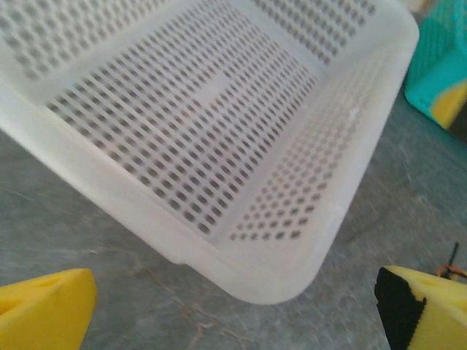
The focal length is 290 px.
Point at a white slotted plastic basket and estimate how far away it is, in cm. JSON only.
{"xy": [220, 123], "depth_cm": 28.9}
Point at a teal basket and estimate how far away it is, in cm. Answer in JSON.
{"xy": [438, 65], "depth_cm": 36.5}
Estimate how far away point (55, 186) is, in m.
0.22
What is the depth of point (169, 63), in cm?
29.4
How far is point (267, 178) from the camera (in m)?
0.28
